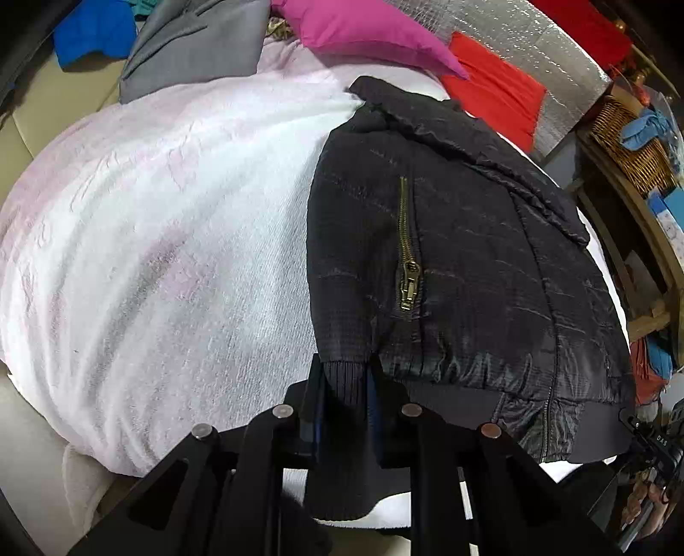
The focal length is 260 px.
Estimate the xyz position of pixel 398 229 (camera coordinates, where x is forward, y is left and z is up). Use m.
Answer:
(0.182, -0.038, 0.045)

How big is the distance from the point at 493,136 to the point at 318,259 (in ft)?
1.24

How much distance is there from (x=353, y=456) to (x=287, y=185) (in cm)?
20.2

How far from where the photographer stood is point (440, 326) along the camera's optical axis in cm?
15.6

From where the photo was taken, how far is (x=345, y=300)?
129 millimetres

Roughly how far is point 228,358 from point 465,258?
18.5 centimetres

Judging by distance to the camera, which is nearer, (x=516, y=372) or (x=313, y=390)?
(x=313, y=390)

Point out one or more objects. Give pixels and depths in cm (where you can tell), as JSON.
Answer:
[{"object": "grey cushion", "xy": [196, 47]}, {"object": "red cloth", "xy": [495, 90], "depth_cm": 56.0}, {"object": "white-pink fluffy blanket", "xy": [171, 240], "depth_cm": 16.2}, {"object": "black padded jacket", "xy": [462, 255], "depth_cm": 19.3}, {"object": "magenta pillow", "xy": [364, 33]}, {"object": "wicker basket", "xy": [647, 167]}]

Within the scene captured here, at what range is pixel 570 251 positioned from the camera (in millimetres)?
280

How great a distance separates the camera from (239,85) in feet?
0.95

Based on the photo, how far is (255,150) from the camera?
21.9cm

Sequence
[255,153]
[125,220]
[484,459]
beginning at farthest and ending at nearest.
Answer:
[255,153] > [125,220] > [484,459]

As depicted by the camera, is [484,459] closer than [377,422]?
Yes

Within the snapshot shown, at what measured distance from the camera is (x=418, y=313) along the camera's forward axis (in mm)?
156

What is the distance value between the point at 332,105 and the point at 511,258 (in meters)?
0.29

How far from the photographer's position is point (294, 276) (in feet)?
0.57

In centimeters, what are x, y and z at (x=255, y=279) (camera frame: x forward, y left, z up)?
(16.4, 5.8, 0.9)

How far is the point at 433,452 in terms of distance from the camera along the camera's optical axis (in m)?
0.06
